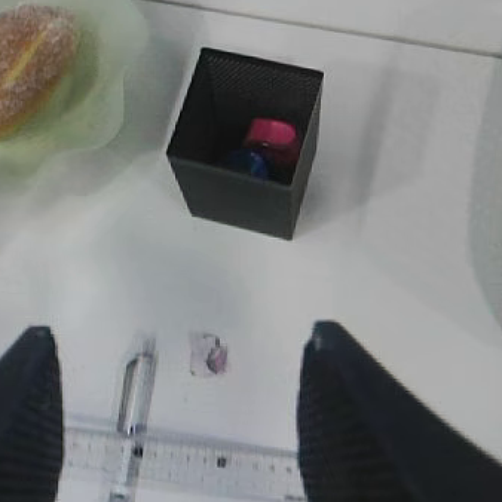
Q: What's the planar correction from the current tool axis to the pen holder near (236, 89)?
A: 44 mm to the right / 56 mm down
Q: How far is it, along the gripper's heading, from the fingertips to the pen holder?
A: 334 mm
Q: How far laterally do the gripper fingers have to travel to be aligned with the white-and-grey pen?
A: 17 mm to the left
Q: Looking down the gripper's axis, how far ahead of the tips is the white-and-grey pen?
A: 272 mm
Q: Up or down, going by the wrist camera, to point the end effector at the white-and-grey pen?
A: Down
